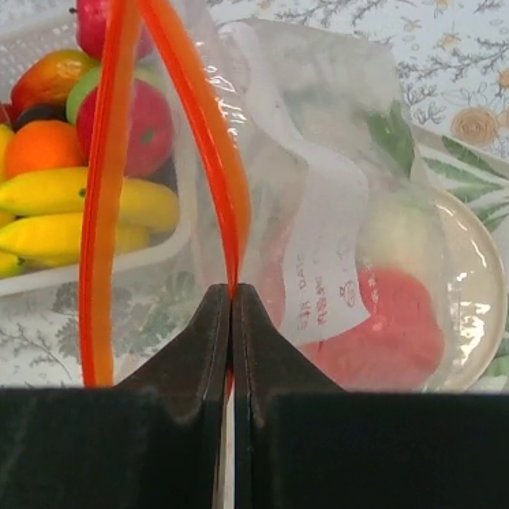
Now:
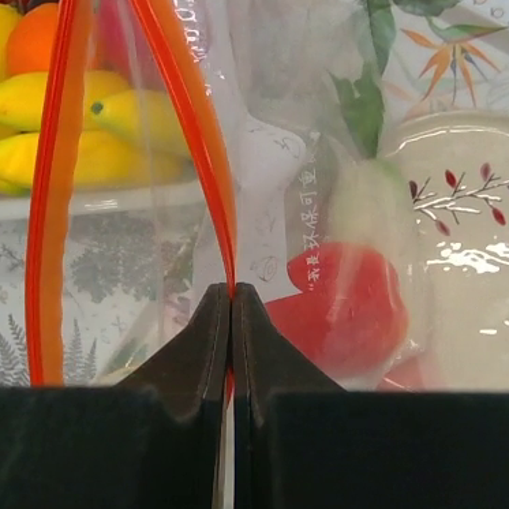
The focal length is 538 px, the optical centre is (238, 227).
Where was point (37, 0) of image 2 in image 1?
[25, 119]
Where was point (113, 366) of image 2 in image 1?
hidden
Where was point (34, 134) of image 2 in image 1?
[34, 216]
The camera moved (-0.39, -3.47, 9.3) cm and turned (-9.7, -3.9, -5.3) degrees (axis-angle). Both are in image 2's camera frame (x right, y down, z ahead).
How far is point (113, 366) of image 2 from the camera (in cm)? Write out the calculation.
Match in image 1: hidden, so can't triangulate
Estimated depth ≈ 44.9 cm
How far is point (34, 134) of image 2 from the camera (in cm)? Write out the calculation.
Match in image 1: (34, 216)
Lens distortion: small
Corrected for the turn = (34, 216) rotated by (9.7, 3.9, 5.3) degrees = (77, 108)
Shift in x = 77 − 34 = 43 px
Pixels from centre = 77 − 238 = -161 px
Depth = (focal length × move right − pixels from centre × move ahead) ÷ shift = (538 × (-0.39) − (-161) × 9.3) ÷ 43 = (-209.82 − (-1497.3)) ÷ 43 = 1287.48 ÷ 43 = 29.9 cm
